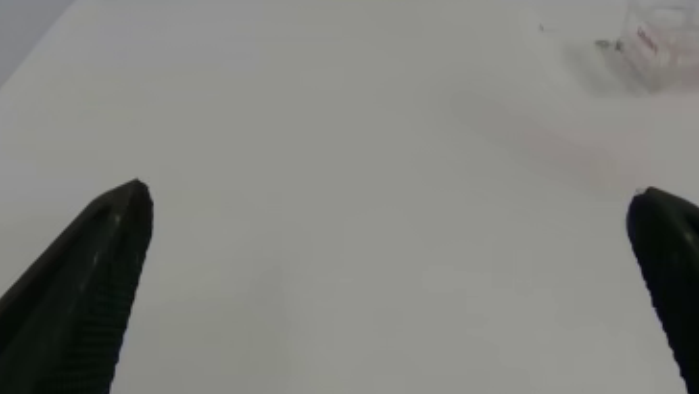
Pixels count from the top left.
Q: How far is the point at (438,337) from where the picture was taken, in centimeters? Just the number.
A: 28.4
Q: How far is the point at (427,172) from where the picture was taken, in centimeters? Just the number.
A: 37.6
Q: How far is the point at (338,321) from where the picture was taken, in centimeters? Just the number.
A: 29.2
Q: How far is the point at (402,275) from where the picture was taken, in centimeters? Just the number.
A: 31.4
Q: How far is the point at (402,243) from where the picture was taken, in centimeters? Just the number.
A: 33.1
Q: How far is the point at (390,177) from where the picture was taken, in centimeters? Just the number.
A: 37.2
